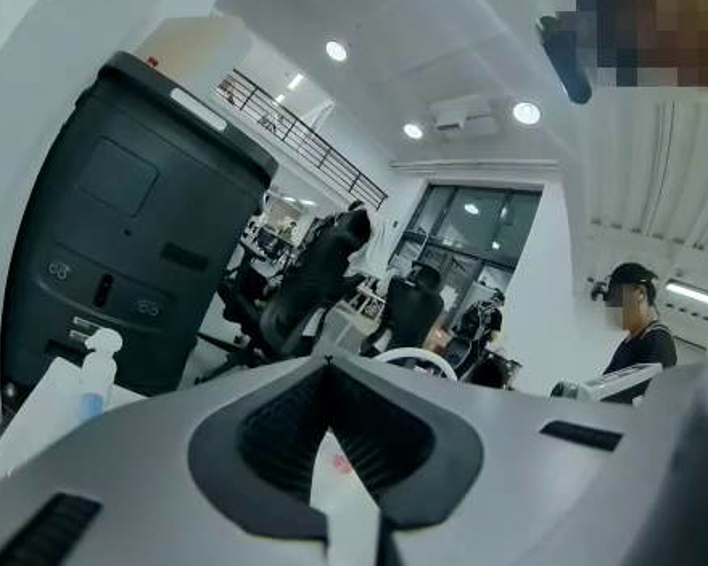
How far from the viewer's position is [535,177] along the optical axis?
4.130m

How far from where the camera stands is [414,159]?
629.1cm

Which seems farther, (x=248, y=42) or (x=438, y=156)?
(x=438, y=156)

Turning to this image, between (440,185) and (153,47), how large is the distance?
6627 mm

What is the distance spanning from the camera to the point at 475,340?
2.828 m

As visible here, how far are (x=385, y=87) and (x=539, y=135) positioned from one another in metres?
3.444

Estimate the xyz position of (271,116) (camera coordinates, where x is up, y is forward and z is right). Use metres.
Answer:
(3.718, 4.445, -1.852)

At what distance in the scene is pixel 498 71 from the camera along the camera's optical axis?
2945mm

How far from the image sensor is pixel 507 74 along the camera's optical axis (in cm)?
291.3

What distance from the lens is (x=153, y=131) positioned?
1.091ft

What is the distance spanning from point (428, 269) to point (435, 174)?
213.68 inches

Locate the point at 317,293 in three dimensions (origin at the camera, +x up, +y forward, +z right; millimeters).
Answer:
(-50, 1101, -163)

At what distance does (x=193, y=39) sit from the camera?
824 mm

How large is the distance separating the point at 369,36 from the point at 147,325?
5406mm

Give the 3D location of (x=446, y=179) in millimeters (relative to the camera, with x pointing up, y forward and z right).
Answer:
(2600, 5712, 2441)

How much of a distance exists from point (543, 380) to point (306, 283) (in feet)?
13.953

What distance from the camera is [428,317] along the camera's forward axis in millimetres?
1533

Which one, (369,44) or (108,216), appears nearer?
(108,216)

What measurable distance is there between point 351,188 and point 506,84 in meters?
4.344

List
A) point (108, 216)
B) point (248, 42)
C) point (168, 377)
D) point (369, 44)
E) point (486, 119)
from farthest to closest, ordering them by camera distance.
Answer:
point (486, 119) → point (369, 44) → point (248, 42) → point (168, 377) → point (108, 216)

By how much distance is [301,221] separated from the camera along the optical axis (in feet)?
18.690

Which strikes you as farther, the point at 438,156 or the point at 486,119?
the point at 438,156

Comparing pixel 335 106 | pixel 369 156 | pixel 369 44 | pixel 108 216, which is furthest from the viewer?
pixel 369 156
